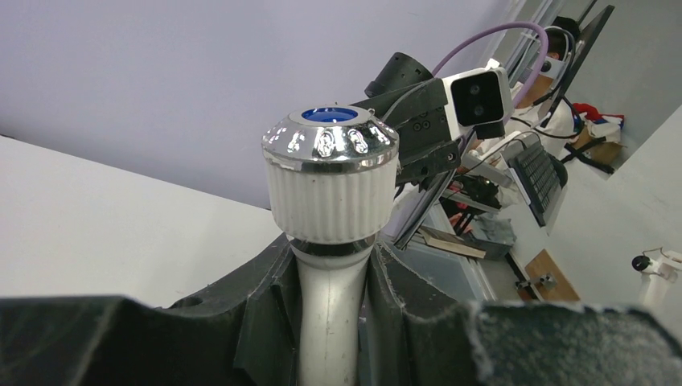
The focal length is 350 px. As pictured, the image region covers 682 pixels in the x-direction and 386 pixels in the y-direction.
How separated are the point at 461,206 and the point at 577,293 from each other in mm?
1291

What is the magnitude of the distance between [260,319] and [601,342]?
0.056m

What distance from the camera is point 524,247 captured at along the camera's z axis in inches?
106.91

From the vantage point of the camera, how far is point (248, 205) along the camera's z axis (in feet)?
2.883

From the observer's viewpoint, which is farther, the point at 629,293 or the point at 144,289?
the point at 629,293

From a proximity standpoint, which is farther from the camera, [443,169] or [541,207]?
[541,207]

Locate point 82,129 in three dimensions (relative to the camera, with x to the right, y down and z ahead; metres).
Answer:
(-0.598, -0.154, 0.783)

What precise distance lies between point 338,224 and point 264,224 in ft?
2.548

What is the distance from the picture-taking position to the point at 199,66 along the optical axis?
72.8 centimetres

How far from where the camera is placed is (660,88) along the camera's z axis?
2.196m

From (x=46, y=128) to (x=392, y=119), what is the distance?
88.5 centimetres

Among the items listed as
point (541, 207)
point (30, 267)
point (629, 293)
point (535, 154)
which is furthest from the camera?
point (629, 293)

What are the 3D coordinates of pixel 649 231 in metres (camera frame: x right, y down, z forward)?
(1.751, 0.197, 1.988)

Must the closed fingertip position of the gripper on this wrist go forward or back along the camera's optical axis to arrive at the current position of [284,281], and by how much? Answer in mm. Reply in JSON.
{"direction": "back", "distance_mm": 56}

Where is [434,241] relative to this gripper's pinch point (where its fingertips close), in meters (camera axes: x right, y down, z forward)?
(0.279, 0.121, 0.926)

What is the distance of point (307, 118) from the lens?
0.098m

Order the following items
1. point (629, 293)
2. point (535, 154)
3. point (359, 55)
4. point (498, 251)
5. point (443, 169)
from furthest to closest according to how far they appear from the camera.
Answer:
point (498, 251) > point (629, 293) > point (535, 154) > point (359, 55) > point (443, 169)

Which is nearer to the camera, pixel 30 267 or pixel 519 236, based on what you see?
pixel 30 267

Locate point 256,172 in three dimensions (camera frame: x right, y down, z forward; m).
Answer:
(-0.225, -0.062, 0.877)

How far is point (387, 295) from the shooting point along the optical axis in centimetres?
7.9

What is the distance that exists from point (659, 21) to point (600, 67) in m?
0.395

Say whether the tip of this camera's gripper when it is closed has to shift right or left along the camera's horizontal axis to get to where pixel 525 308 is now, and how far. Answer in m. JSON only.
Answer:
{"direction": "right", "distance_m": 0.022}

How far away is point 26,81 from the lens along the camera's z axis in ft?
2.366

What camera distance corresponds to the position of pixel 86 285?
55.7cm

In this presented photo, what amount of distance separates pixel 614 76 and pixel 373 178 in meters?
3.199

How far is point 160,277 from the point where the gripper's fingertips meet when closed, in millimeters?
589

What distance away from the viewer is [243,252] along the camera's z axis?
74.5 centimetres
